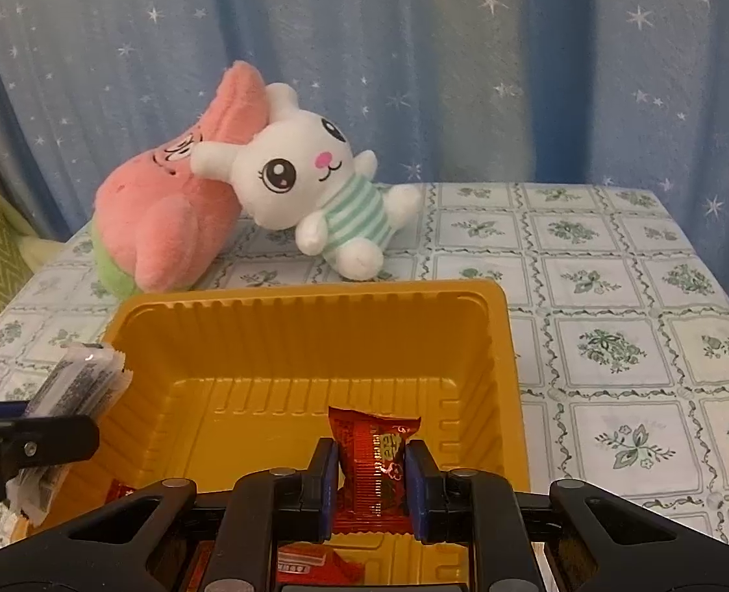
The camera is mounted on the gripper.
Query: I need to know: is pixel x=86, y=281 over 29 in from the camera? (Y/N)
Result: N
Query: How far into the scene is pixel x=481, y=38, counting from the camera? No need to be exact. Reply in plain English.
Result: About 19 in.
Query: Does pixel x=221, y=337 lie beyond 23 in of the camera? (Y/N)
Result: N
